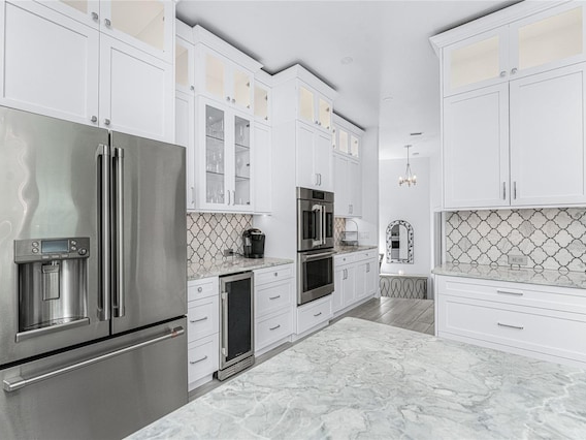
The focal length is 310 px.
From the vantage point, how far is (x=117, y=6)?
1852 mm

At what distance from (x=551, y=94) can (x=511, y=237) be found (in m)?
1.16

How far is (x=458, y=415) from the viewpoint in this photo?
2.09 ft

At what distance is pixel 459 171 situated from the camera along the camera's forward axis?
2715mm

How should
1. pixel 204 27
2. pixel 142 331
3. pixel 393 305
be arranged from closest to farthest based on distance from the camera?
1. pixel 142 331
2. pixel 204 27
3. pixel 393 305

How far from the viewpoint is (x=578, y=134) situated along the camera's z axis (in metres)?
2.26

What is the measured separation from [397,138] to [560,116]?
437 cm

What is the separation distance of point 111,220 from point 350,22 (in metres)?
2.49

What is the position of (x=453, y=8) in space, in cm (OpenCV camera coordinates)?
(129, -170, 253)

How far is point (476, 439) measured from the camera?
0.56m

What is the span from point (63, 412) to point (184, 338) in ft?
2.33

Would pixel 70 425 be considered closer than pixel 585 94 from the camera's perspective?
Yes

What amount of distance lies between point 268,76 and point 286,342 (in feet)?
10.00

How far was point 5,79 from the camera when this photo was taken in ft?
4.53

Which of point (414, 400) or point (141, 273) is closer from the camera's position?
point (414, 400)

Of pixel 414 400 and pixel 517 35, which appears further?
pixel 517 35

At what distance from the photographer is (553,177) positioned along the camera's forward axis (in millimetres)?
2350

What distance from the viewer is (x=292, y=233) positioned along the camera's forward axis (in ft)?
11.2

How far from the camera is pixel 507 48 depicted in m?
2.51

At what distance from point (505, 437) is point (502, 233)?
273cm

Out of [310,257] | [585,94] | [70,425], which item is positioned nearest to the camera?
[70,425]

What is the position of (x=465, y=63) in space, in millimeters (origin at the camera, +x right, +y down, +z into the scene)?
(1507, -1370, 2758)

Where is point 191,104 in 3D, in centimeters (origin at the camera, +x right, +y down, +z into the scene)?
(-90, -101, 265)
